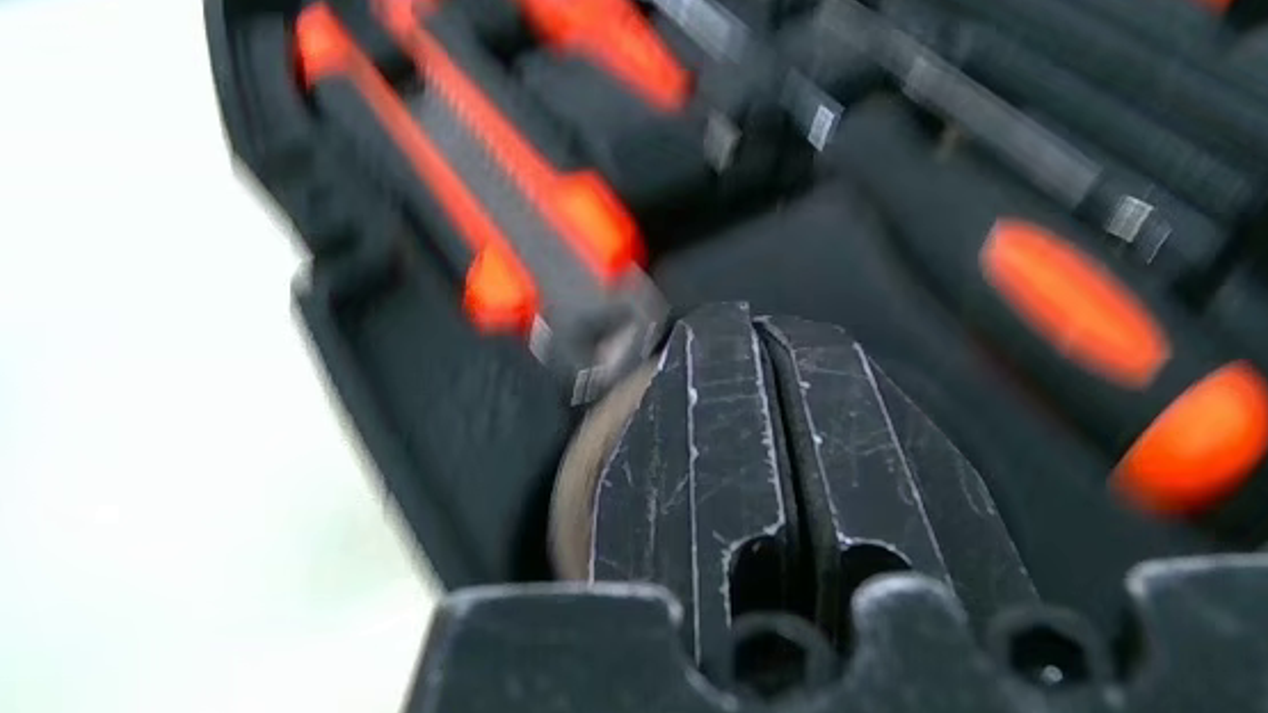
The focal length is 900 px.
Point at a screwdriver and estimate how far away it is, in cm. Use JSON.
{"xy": [1184, 414], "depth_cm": 11.2}
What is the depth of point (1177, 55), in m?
0.160
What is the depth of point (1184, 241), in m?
0.142
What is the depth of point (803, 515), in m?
0.066
